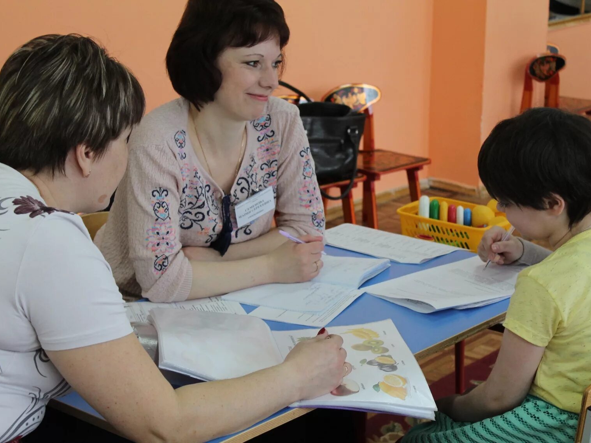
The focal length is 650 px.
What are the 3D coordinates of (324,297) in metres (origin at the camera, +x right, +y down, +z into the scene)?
(0.07, 0.18, 1.50)

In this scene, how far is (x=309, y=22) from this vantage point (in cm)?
401

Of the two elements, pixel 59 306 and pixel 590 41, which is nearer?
pixel 59 306

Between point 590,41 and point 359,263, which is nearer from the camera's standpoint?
point 359,263

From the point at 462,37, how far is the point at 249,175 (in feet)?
11.3

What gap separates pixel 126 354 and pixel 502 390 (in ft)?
2.20

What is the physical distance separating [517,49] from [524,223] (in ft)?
13.4

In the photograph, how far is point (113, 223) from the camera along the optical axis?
1735 millimetres

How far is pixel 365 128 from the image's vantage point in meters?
4.18

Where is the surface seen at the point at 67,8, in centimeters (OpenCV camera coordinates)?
(-104, -98, 300)

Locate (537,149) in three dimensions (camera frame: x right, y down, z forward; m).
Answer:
(0.43, -0.13, 1.14)

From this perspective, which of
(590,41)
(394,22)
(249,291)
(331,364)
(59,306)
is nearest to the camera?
(59,306)

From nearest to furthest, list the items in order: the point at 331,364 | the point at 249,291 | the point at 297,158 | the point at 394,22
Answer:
1. the point at 331,364
2. the point at 249,291
3. the point at 297,158
4. the point at 394,22

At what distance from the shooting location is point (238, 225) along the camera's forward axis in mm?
1773

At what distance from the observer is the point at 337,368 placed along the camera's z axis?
1112 millimetres

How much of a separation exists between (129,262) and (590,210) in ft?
3.60

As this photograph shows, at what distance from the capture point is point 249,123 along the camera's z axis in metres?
1.82

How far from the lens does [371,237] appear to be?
194cm

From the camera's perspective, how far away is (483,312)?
1.40 meters

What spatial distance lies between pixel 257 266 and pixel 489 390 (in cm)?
64

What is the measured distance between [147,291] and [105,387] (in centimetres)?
64

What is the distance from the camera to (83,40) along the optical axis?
1.05 meters

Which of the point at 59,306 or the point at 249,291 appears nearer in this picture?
the point at 59,306
